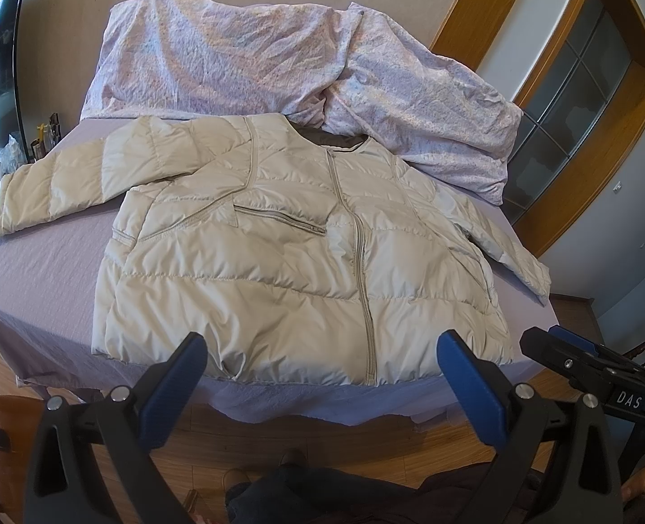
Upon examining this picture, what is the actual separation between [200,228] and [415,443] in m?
1.190

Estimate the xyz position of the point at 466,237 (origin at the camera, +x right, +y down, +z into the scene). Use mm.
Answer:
(286, -48, 495)

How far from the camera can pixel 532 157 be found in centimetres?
117.6

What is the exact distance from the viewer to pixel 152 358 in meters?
0.186

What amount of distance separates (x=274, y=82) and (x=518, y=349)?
0.710 metres

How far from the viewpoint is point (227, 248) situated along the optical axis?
26.1 cm

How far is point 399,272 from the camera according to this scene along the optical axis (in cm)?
33.1

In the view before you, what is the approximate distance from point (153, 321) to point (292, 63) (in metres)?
0.561

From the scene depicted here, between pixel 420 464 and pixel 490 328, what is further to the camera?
pixel 420 464

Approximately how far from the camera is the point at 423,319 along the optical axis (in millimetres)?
301

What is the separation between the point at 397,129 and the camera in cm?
59.6

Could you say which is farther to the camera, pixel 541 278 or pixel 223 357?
pixel 541 278

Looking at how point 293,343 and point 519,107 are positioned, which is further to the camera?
point 519,107

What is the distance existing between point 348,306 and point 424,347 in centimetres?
9.8

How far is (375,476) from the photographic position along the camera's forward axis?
82.9 centimetres

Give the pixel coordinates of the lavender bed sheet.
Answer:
(42,275)

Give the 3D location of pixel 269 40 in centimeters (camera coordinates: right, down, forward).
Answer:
(-11.2, -46.8, 43.9)

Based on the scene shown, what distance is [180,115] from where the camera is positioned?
469mm

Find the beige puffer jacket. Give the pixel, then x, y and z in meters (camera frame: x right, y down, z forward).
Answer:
(298, 261), at (-0.026, 0.000, 0.305)
